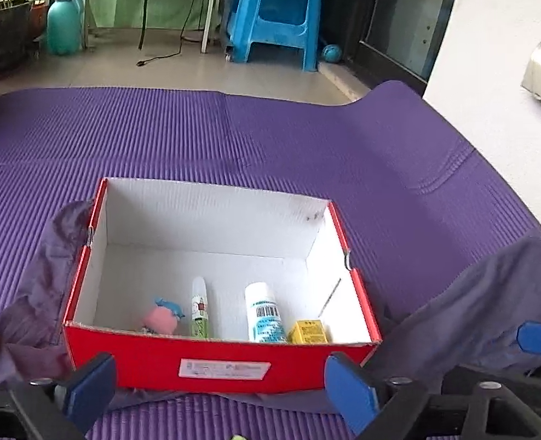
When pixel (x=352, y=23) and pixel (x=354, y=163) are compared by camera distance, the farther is pixel (x=352, y=23).
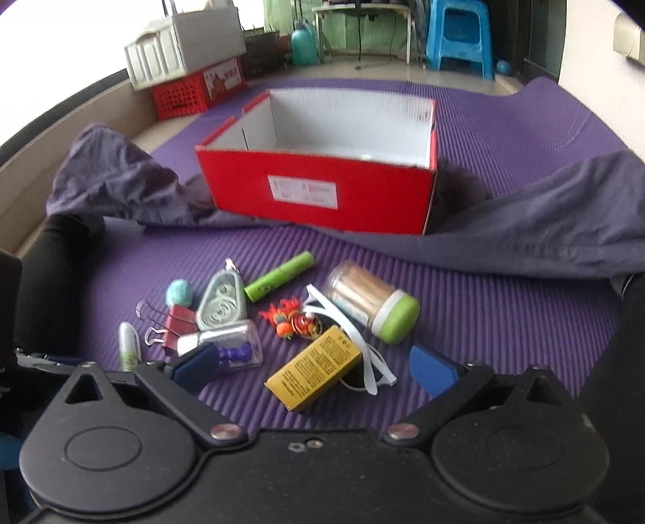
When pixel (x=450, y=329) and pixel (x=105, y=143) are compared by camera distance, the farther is pixel (x=105, y=143).
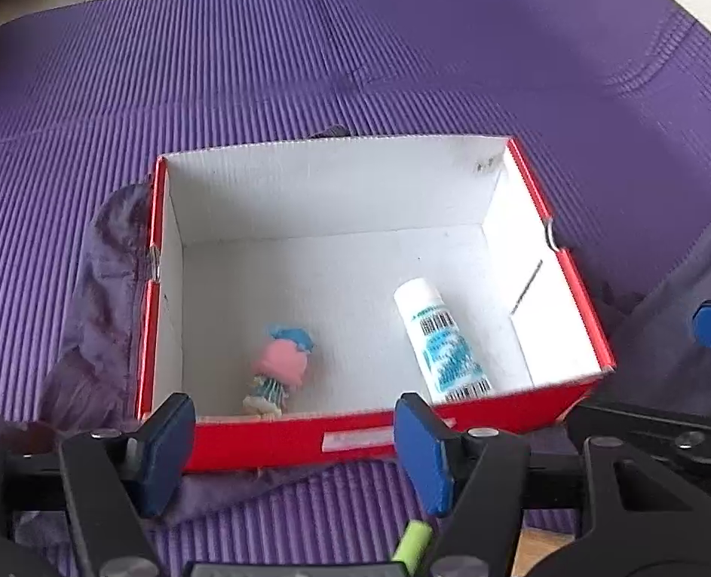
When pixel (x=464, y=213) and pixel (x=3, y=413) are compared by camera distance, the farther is pixel (x=464, y=213).
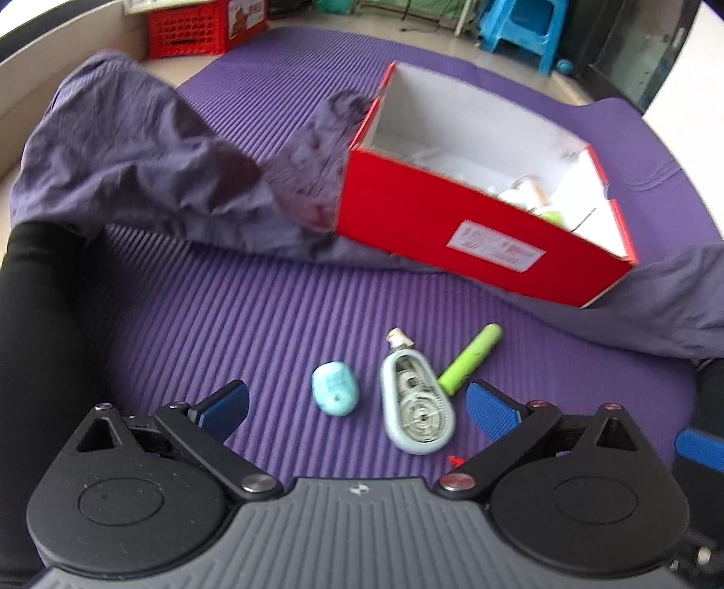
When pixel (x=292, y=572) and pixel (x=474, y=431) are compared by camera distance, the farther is pixel (x=474, y=431).
